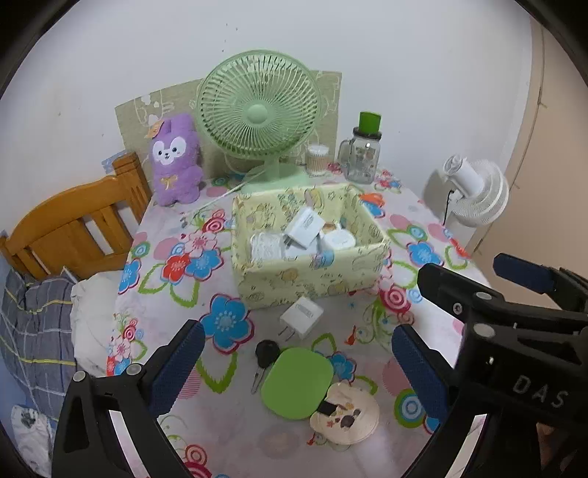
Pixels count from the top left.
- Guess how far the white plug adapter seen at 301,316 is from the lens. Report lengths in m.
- 0.290 meters
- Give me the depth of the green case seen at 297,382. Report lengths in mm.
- 247 millimeters
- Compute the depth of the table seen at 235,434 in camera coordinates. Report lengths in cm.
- 20.3 centimeters
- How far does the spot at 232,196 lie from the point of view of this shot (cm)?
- 52.3 centimeters
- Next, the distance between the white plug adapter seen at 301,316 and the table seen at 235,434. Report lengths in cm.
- 18.0 centimeters
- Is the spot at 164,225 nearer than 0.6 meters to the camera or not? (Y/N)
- Y
